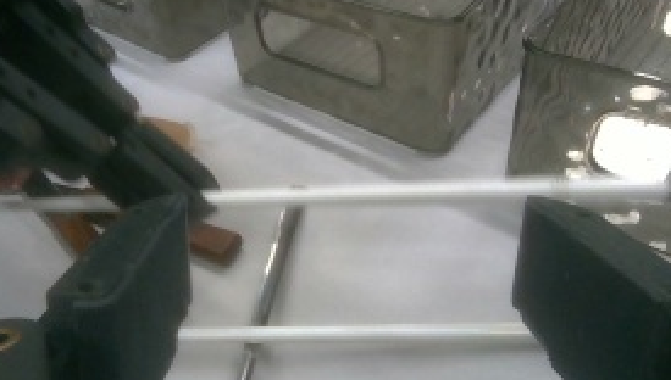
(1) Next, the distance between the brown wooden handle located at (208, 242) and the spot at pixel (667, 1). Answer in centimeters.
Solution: Around 34.6 centimeters
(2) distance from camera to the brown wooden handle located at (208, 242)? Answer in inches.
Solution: Around 9.3 inches
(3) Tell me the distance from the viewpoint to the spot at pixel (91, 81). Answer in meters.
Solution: Around 0.179 meters
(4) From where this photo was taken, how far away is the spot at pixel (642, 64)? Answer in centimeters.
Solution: Around 32.3 centimeters
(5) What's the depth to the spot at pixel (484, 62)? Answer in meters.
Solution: Around 0.271 meters
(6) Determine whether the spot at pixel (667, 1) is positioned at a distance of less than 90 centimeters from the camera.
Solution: Yep
